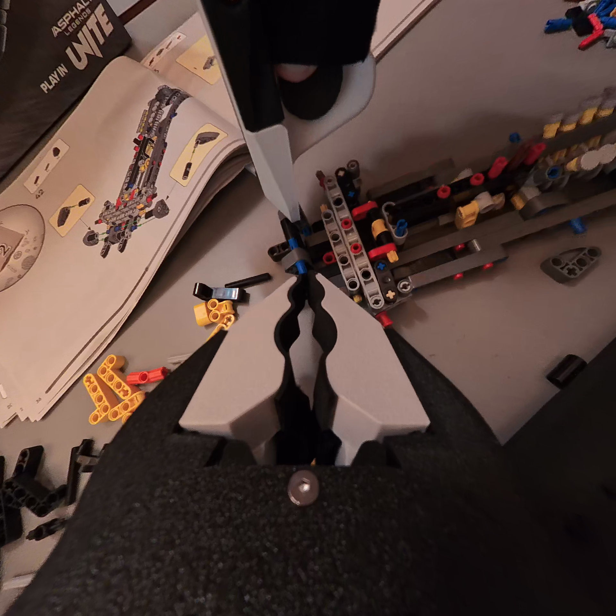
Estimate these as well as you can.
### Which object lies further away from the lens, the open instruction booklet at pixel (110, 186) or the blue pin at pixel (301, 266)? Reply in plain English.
Of the open instruction booklet at pixel (110, 186) and the blue pin at pixel (301, 266), the camera is farther from the open instruction booklet.

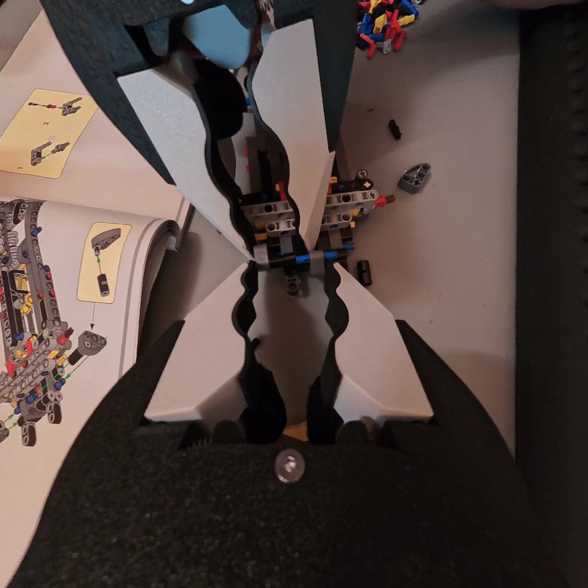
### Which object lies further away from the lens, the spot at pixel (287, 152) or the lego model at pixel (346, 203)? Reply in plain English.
Of the spot at pixel (287, 152) and the lego model at pixel (346, 203), the camera is farther from the lego model at pixel (346, 203).

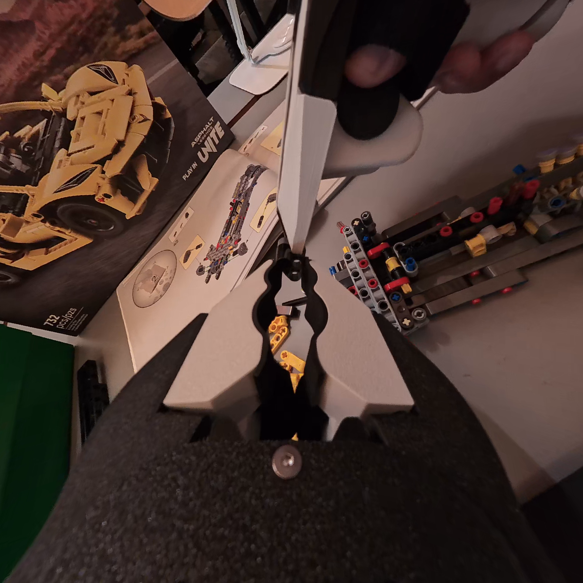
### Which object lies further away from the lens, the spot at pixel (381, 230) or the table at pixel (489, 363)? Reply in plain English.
Of the spot at pixel (381, 230) and the table at pixel (489, 363), the camera is farther from the spot at pixel (381, 230).

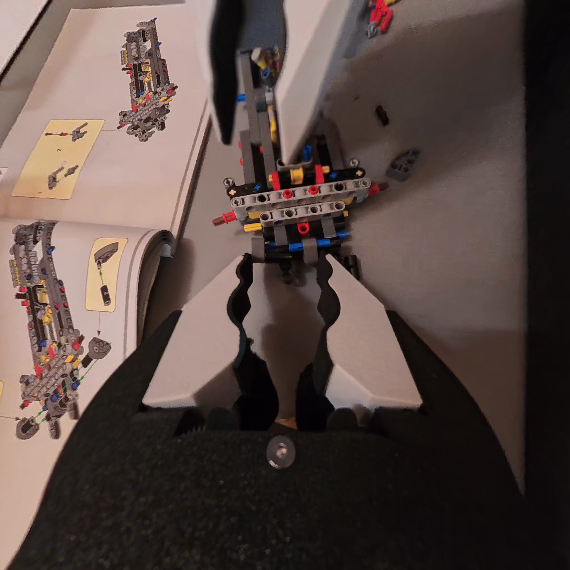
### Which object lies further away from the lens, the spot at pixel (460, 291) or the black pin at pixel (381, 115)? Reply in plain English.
Of the spot at pixel (460, 291) and the black pin at pixel (381, 115), the camera is farther from the black pin at pixel (381, 115).

